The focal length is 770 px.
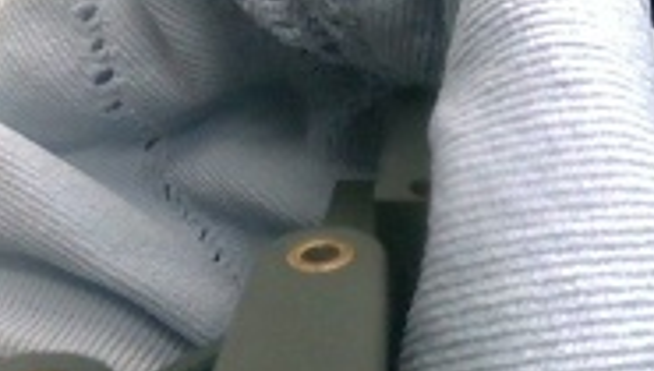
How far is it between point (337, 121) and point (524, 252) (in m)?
0.064

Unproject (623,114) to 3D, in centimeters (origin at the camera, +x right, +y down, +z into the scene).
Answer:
(3.3, -0.8, 8.1)

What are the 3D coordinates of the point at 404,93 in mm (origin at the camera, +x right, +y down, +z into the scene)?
(12, -14, 119)

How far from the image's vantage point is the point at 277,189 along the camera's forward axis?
0.449 ft

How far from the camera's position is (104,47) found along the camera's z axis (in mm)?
134

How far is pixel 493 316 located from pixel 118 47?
0.276 ft

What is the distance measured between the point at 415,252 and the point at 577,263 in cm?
2.1

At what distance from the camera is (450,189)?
8.4 centimetres

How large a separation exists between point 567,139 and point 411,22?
4.0 cm

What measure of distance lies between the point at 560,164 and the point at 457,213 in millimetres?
12

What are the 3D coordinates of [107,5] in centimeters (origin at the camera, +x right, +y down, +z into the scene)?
(-3.4, -2.9, 13.3)

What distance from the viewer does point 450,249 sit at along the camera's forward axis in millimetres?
81

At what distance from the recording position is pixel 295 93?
13.8 cm

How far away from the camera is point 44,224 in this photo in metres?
0.134

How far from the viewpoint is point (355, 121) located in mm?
133

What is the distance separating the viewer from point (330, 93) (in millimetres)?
134

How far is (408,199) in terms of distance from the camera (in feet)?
0.288
